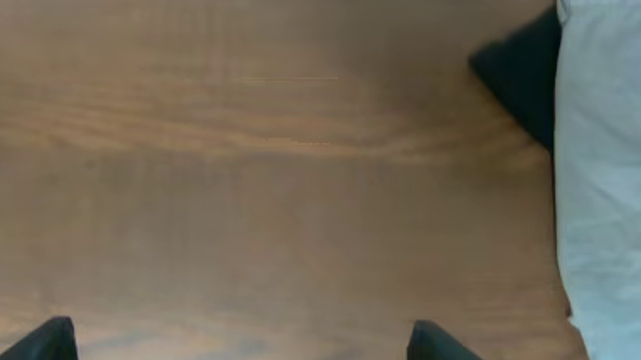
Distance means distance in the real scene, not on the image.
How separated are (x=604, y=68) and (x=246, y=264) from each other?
0.394 m

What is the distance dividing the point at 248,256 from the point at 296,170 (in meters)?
0.098

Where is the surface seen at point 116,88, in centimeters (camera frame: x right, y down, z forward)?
(-21.9, -9.8, 56.1)

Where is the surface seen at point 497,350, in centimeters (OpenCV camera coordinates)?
(15.3, 15.0, 51.1)

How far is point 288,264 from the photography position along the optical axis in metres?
0.520

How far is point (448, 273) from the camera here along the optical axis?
0.528 metres

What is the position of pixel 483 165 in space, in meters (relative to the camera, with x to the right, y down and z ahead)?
(0.156, -0.014, 0.560)

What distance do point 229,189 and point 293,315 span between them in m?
0.136

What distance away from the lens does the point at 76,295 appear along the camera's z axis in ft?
1.633

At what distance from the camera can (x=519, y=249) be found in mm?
538

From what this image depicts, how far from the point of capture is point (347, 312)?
511 mm

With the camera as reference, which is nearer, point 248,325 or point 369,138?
point 248,325

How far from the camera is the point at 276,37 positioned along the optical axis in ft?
1.930

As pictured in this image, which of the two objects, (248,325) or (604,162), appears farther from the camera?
(604,162)

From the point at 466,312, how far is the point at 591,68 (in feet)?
0.870

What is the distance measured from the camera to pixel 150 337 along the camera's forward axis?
1.616 feet

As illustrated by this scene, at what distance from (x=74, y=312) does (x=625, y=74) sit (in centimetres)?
57.3

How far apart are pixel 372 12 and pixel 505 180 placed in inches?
8.81

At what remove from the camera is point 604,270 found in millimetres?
520

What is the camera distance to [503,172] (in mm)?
559
